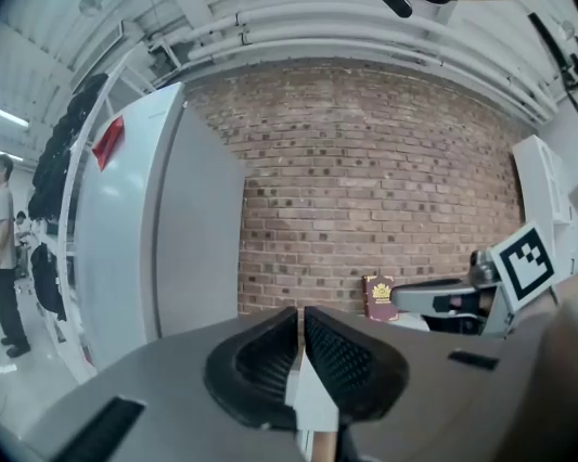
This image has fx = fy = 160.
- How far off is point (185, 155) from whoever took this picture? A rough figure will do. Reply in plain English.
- Roughly 411 millimetres from the viewpoint.
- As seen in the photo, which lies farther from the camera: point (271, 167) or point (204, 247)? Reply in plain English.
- Point (271, 167) is the more distant one.
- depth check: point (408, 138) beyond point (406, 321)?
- Yes.
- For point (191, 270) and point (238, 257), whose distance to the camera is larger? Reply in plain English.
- The more distant is point (238, 257).
